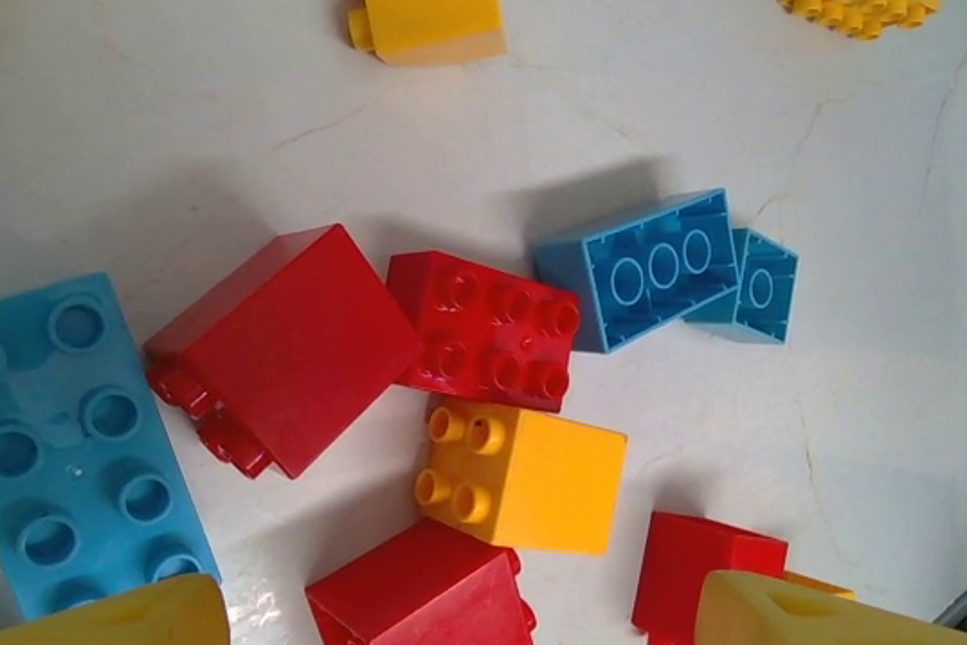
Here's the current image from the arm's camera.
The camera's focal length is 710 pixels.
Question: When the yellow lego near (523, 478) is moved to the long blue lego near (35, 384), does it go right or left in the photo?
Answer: left

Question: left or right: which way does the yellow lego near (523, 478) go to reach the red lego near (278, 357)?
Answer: left

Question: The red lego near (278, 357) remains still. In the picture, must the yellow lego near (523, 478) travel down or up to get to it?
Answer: up

